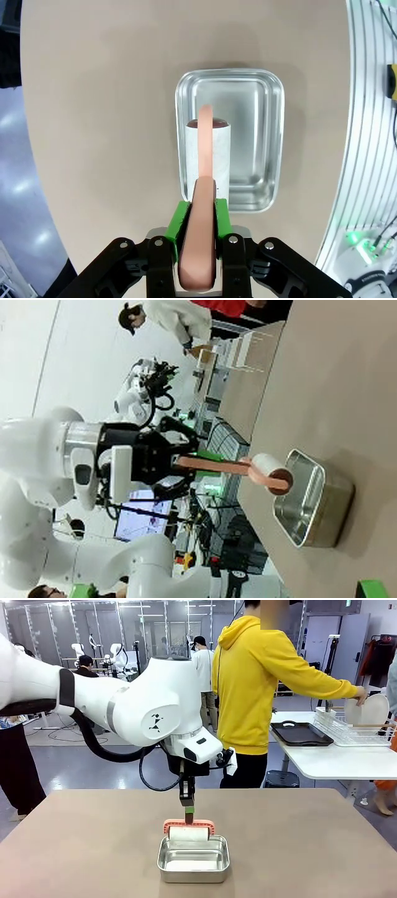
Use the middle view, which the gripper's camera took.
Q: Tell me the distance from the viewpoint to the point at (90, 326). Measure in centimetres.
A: 428.8 centimetres
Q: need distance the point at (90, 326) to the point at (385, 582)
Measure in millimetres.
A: 4204 millimetres
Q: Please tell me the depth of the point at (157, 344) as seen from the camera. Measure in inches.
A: 174.5 inches
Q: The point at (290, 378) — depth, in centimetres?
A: 109.3 centimetres
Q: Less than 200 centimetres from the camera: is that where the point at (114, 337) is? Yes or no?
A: No
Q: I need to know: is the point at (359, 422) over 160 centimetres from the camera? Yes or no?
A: No
